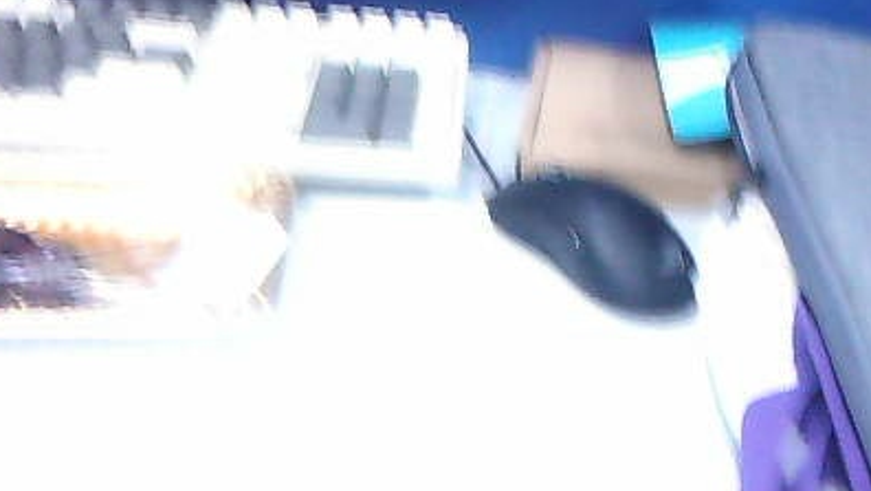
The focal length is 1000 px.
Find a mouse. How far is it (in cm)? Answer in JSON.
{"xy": [594, 243], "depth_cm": 47.2}
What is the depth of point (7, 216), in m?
0.44
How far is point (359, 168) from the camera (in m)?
0.51
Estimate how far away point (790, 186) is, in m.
0.40
